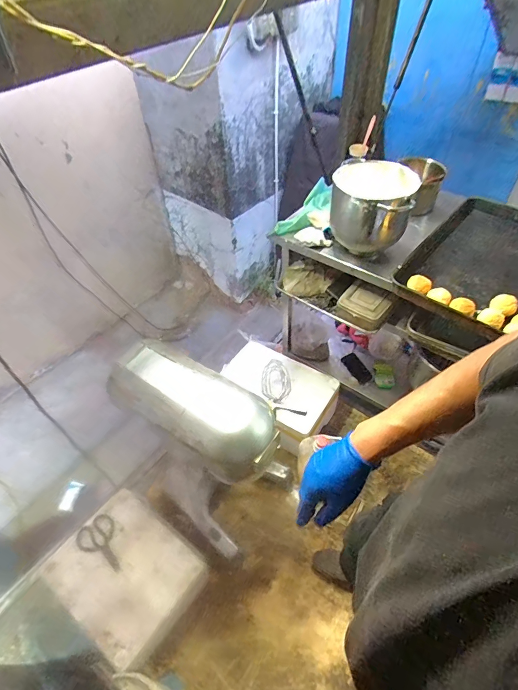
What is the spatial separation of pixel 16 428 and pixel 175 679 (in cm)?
182.3

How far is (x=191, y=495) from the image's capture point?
1254 mm

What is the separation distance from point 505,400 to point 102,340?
267.6 cm

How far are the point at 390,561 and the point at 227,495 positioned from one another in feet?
3.688

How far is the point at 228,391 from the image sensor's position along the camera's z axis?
0.893m

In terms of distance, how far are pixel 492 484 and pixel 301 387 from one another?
45.52 inches

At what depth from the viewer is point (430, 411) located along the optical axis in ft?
1.502

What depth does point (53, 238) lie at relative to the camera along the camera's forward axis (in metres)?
2.103

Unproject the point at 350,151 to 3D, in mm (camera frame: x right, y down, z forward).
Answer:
(334, -707, 1397)

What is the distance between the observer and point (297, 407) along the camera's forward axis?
4.527 ft

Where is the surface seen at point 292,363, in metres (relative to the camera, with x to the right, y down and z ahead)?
(0.133, 0.074, 1.482)

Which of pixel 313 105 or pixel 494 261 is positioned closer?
pixel 494 261

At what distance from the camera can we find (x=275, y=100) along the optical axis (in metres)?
2.039

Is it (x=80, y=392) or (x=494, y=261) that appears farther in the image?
(x=80, y=392)

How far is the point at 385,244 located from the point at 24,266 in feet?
6.767

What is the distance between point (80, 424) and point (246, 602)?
1.859 meters

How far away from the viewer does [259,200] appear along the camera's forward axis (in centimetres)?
238.3

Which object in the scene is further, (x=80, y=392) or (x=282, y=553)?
(x=80, y=392)

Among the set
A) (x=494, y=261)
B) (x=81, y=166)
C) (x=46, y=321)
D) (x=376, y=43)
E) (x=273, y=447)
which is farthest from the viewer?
(x=46, y=321)

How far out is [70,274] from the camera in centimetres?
226.8

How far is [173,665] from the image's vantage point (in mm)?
1083

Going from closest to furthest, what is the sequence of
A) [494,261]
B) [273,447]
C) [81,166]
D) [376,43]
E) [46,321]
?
[273,447] < [376,43] < [494,261] < [81,166] < [46,321]

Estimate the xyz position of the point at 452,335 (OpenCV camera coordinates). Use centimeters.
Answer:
(51.7, -2.4, 99.6)
